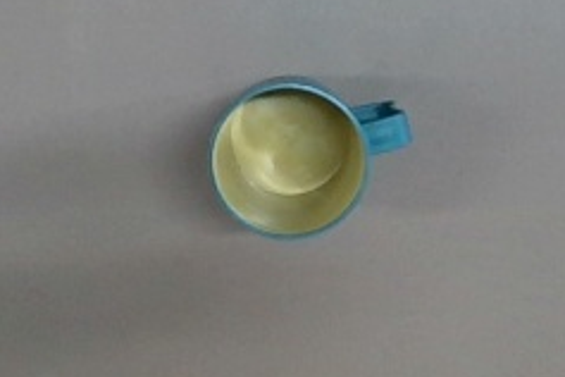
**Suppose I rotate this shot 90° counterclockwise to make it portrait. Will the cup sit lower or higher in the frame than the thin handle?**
lower

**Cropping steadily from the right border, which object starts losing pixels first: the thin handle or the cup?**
the thin handle

